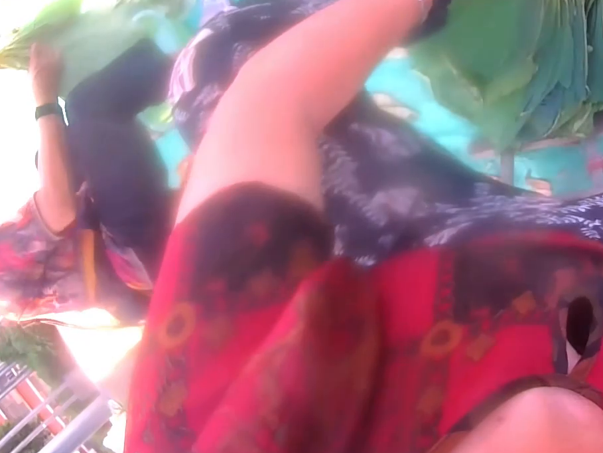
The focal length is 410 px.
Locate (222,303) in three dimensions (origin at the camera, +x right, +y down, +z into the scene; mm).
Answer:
(-39, 37, 193)

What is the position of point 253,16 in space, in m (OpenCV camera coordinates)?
(-0.056, -0.198, 0.358)

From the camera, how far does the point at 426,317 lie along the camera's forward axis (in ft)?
0.665

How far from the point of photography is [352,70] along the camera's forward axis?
30.4cm

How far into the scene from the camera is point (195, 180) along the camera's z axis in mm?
270

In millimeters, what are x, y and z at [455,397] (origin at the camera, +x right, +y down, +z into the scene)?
(64, 77, 161)

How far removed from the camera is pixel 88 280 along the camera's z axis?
853 millimetres

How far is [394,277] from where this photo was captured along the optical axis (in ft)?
0.771

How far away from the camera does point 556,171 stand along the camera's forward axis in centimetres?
63.5

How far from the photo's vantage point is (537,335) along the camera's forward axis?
0.177 meters

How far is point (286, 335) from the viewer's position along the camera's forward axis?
160 millimetres

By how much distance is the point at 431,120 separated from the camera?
2.389 ft
